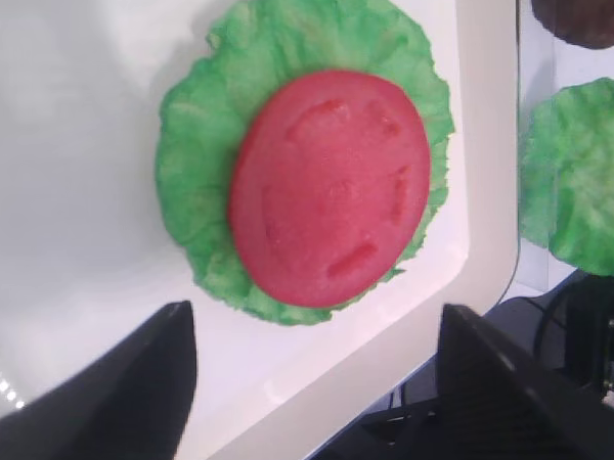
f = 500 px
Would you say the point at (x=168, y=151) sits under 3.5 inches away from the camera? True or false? false
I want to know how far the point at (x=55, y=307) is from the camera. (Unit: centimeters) 15.7 centimeters
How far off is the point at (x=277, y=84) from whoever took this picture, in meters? 0.153 meters
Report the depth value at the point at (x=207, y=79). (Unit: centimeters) 13.8 centimeters
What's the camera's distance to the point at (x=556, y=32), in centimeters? 22.1 centimeters
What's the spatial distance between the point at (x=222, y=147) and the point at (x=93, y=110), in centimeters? 3.7 centimeters
